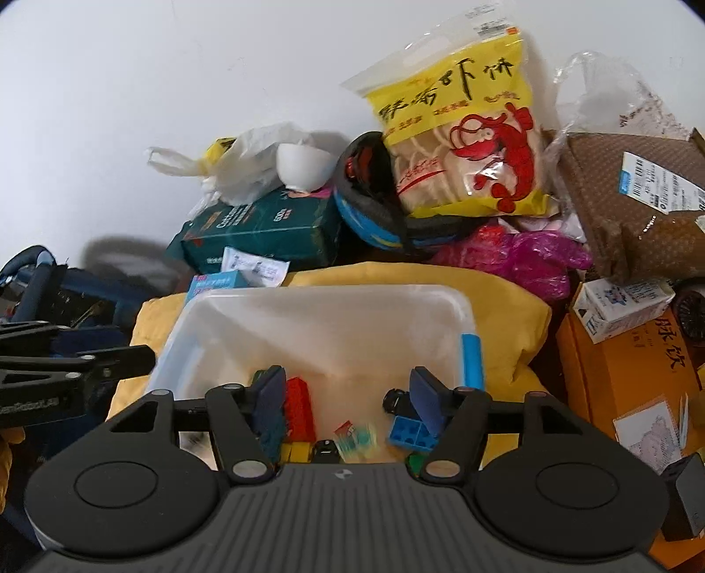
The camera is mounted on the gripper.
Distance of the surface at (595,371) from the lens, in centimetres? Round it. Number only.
25
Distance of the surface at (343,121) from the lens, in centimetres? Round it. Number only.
50
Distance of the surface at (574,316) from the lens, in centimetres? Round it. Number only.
31
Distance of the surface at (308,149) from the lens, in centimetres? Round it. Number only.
44
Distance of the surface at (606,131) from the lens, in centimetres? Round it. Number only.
29
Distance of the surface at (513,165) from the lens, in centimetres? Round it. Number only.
32
